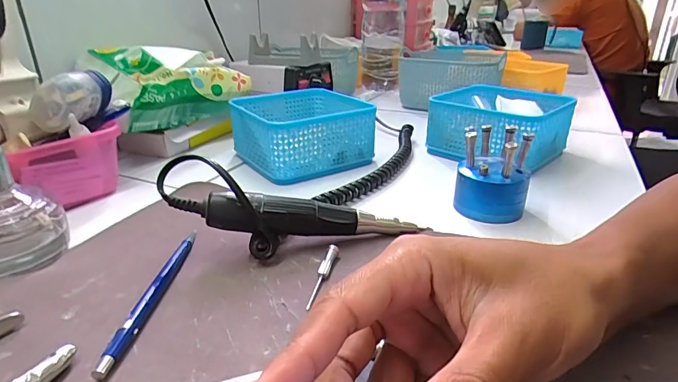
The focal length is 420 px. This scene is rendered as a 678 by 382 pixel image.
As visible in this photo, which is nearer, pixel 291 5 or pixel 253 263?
pixel 253 263

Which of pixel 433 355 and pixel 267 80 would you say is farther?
pixel 267 80

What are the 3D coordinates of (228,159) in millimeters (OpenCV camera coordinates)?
(-134, -38, 512)

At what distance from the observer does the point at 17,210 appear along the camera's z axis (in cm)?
28.8

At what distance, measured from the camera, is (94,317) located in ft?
0.80

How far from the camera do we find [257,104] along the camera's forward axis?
1.678ft

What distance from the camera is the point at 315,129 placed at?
1.371 feet

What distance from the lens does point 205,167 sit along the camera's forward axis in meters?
0.51

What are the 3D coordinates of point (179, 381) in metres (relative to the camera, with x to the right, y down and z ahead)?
(-0.076, 0.090, 0.202)

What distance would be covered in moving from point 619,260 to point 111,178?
40.3cm

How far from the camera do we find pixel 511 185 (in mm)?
340

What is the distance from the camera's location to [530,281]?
157mm

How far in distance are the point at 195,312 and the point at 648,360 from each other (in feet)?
0.79

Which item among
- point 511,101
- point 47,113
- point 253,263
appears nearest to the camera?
point 253,263

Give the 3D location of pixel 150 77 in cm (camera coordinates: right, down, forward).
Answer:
(-20.2, -12.2, 45.5)

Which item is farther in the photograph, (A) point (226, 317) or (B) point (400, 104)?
(B) point (400, 104)

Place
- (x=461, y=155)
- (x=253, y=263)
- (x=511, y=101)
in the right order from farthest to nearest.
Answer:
(x=511, y=101) > (x=461, y=155) > (x=253, y=263)

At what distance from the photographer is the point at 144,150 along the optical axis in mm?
512

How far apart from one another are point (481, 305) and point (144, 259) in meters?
0.24

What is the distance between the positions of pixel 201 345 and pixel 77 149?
0.795 feet

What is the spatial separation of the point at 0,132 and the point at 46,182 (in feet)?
0.17

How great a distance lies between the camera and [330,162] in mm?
444

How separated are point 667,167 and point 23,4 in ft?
5.48
